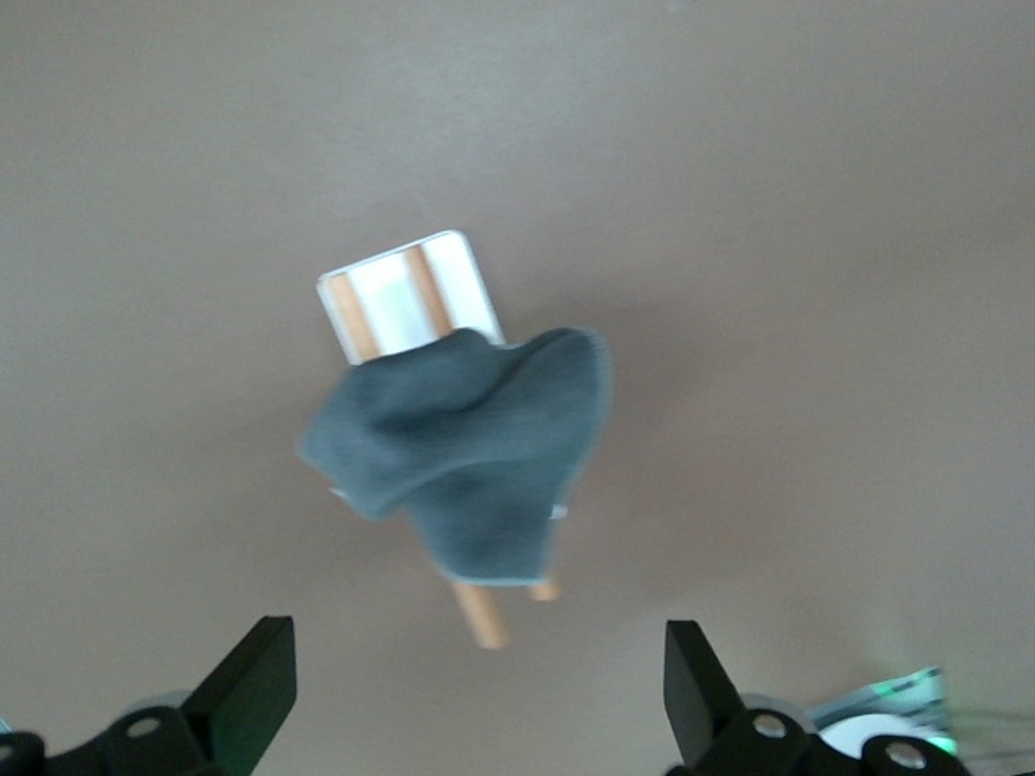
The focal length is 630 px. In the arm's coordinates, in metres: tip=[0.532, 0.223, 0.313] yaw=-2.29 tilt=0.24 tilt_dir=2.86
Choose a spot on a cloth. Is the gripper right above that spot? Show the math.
Cloth: pixel (469, 432)
Spot straight below the gripper: (466, 401)
Gap right in the image ≈ 0.001 m
Gap up in the image ≈ -0.014 m
Image right, in the arm's axes = (cos(yaw), sin(yaw)) = (cos(-2.29), sin(-2.29)) = (-0.659, -0.752)
Image up, in the arm's axes = (-sin(yaw), cos(yaw)) = (0.752, -0.659)
Move = gap right × image right + gap up × image up = 0.001 × (-0.659, -0.752) + (-0.014) × (0.752, -0.659) = (-0.011, 0.008) m
Target = tip + move = (0.532, 0.223) + (-0.011, 0.008) = (0.521, 0.231) m
Length of the move = √((-0.011)² + 0.008²) = 0.014 m
Lined up (within 0.02 m)? 0.014 < 0.02, so yes
